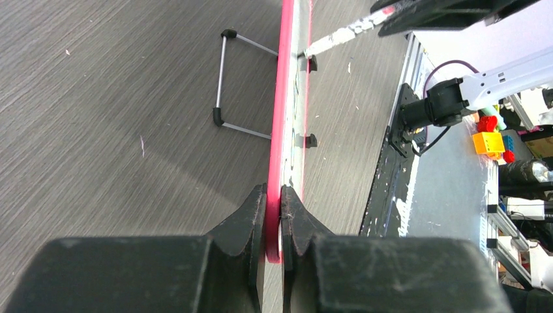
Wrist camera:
<question>Where along the depth axis is point <343, 282>, counting from the camera, in inches? Number only.</question>
<answer>1.2</answer>
<question>Tell me which of point <149, 37> and point <263, 115> sits nearer to the lens.</question>
<answer>point <149, 37></answer>
<question>What's the z-distance of point <219, 36> from the camera, in inches? Number only.</question>
<answer>16.3</answer>
<question>I'd like the distance from the camera to point <137, 192>. Report lengths in inches. Number only.</question>
<answer>12.2</answer>
<question>What's the depth to point <70, 101>, in inches? Number only.</question>
<answer>11.4</answer>
<question>What's the 3D distance point <149, 37> to point <219, 36>, in inches? Number only.</question>
<answer>4.0</answer>
<question>Depth estimate for point <18, 34>, please. Report lengths in inches. Number only.</question>
<answer>10.8</answer>
